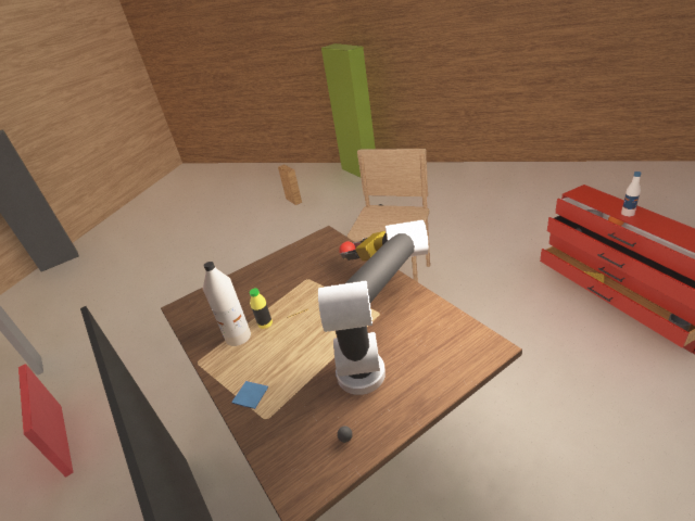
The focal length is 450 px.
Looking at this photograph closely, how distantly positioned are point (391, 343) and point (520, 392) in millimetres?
1114

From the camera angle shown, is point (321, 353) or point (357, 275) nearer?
point (357, 275)

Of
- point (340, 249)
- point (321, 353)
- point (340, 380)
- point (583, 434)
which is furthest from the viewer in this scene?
point (583, 434)

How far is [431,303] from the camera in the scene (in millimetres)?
1524

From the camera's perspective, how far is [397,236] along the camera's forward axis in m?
1.351

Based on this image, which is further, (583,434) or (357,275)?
(583,434)

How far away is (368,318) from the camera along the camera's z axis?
41.36 inches

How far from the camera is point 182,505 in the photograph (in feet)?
4.431

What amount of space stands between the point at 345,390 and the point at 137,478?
55.1 cm

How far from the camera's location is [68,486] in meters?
2.130

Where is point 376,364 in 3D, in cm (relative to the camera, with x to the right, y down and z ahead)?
(7.8, 28.2, 121.5)

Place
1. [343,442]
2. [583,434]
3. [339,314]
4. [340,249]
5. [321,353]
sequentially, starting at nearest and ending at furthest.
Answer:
1. [339,314]
2. [343,442]
3. [321,353]
4. [340,249]
5. [583,434]

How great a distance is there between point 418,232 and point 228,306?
2.086 feet

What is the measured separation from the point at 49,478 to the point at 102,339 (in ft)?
3.899

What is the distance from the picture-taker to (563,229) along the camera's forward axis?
2.541m

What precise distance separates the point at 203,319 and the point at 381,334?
26.29 inches

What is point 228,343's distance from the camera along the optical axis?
59.04 inches

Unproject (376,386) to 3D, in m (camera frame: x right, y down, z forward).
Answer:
(0.081, 0.357, 1.260)

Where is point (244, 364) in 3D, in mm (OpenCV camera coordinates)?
(-327, 331, 1424)

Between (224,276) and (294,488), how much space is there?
0.644 metres

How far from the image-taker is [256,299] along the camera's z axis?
148.3cm

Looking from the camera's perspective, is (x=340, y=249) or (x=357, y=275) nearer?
(x=357, y=275)

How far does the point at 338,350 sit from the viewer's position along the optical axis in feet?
4.011
